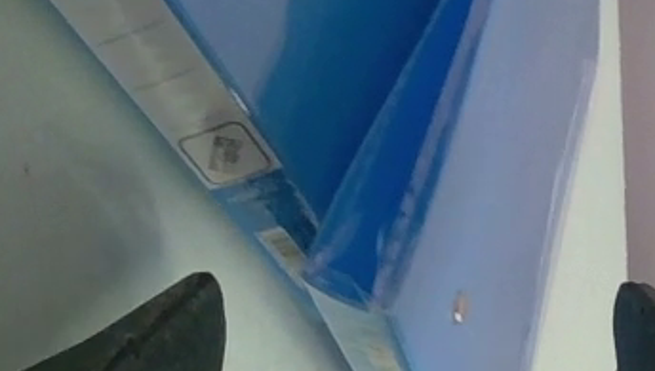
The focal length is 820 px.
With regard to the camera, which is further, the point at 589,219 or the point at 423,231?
the point at 589,219

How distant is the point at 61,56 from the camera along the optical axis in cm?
13.8

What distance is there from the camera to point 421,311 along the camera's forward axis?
0.499 feet

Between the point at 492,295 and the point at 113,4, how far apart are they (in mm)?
119

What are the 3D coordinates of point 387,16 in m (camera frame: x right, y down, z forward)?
(0.015, -0.041, 0.201)

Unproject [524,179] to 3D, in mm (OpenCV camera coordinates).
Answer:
(56, -2, 226)

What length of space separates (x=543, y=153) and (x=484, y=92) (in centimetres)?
8.4

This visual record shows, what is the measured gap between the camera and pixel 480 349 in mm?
201

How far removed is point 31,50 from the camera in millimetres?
134

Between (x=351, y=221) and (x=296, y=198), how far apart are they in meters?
0.02

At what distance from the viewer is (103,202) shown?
147 mm

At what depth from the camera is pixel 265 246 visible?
0.18 m

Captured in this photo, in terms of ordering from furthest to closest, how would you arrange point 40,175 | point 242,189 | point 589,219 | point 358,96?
1. point 589,219
2. point 358,96
3. point 242,189
4. point 40,175

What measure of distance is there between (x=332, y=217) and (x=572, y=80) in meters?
0.18

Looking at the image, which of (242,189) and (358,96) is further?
(358,96)

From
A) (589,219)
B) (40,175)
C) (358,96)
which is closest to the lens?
(40,175)

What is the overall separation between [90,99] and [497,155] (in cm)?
9.5

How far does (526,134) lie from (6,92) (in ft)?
0.46

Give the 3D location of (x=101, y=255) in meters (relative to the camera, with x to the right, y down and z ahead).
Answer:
(-0.038, 0.012, 0.147)

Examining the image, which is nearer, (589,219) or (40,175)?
(40,175)

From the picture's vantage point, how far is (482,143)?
0.18m

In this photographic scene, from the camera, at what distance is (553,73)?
0.25 m

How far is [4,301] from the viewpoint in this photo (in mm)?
132
